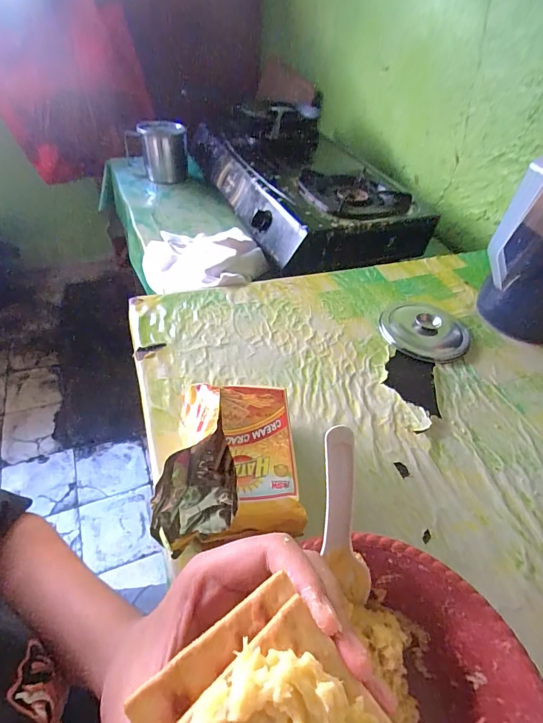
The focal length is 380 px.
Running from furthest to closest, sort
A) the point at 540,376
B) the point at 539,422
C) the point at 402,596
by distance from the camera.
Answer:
the point at 540,376
the point at 539,422
the point at 402,596

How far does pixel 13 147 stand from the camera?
1260 mm

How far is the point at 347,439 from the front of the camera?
0.234 m

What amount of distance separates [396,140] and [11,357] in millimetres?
1550

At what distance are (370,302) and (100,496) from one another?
38.22 inches

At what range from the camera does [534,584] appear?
0.349 meters

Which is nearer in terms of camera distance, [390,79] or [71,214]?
[390,79]

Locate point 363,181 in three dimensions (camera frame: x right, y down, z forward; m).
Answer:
(0.216, -0.425, 0.896)

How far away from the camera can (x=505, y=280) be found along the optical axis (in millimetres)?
582

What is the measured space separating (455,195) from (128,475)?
120.9 cm

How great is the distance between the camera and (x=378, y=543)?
11.54 inches

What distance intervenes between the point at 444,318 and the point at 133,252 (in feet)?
2.575

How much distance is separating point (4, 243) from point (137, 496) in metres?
1.160

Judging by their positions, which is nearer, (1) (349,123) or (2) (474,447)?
(2) (474,447)

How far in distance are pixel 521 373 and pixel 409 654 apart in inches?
16.06

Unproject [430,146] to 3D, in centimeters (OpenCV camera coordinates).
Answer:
(41.2, -56.0, 98.8)

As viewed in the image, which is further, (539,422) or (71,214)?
(71,214)

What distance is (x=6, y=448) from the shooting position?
120.0 centimetres

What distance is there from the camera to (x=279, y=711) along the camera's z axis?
0.350 ft

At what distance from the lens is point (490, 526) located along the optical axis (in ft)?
1.256

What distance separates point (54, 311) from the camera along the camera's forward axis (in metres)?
1.715

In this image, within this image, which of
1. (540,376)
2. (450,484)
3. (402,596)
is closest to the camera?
(402,596)

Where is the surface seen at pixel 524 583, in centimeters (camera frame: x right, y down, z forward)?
(23.2, 20.4, 34.9)
